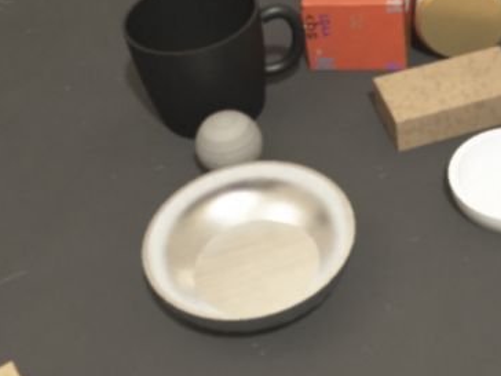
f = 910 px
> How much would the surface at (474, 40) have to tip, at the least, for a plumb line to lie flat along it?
0 deg.
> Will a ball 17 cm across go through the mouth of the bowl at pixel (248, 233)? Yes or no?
No.
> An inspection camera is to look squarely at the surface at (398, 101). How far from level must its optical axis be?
90 deg.
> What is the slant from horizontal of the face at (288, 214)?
29 deg.
